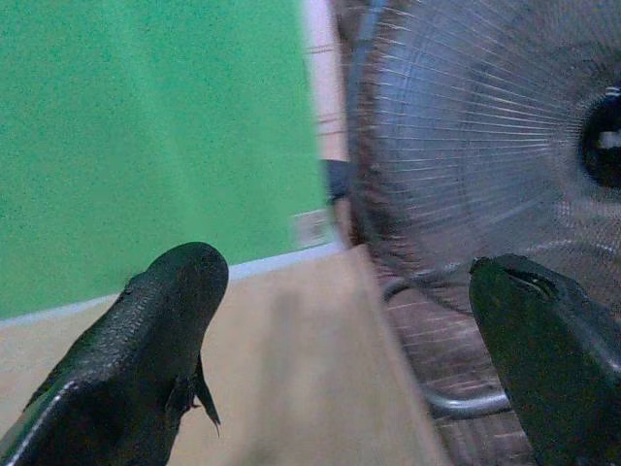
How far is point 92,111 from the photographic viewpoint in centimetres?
21.5

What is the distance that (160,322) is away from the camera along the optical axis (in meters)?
0.067

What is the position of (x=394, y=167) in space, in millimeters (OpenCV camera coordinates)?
(73, -59, 357)

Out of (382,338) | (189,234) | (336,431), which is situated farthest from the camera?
(189,234)

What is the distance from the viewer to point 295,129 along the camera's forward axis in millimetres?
241

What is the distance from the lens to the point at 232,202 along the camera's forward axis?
0.260 meters

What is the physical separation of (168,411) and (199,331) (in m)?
0.018

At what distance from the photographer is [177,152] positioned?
0.236 metres

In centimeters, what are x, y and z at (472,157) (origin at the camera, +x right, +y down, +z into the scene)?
(13.4, -6.4, 33.5)

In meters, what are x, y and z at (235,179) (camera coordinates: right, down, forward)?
(-0.050, -0.034, 0.252)

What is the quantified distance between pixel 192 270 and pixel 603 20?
0.355m

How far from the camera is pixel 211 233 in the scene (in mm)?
270

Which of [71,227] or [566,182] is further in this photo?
[566,182]

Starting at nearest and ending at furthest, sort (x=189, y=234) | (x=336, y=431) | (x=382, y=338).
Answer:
(x=336, y=431), (x=382, y=338), (x=189, y=234)

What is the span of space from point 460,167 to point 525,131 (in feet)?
0.187

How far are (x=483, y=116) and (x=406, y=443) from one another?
0.831 feet

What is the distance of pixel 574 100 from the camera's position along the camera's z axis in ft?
1.027

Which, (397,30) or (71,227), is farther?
(397,30)

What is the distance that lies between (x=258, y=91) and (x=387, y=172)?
0.170 metres

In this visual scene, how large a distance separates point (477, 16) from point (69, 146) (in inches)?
11.57

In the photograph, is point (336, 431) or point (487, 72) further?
point (487, 72)

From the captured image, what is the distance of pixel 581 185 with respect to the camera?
0.338 m

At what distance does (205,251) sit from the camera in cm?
9.2
